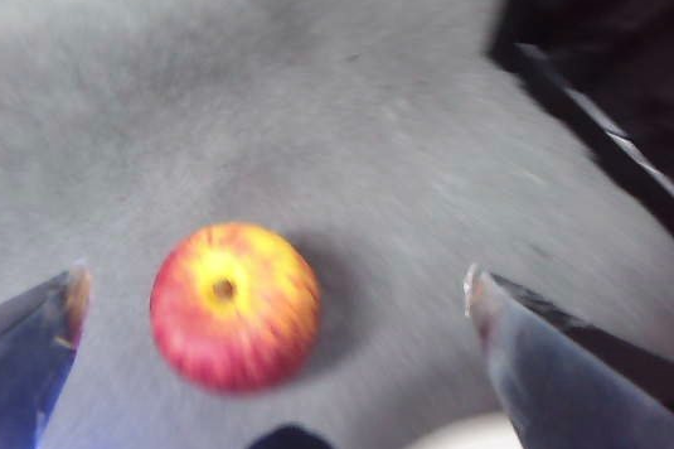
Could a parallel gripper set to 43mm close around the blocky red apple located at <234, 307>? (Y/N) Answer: N
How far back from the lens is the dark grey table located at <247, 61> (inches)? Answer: Approx. 13.9in
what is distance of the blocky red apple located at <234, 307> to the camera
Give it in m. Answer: Approx. 0.223m
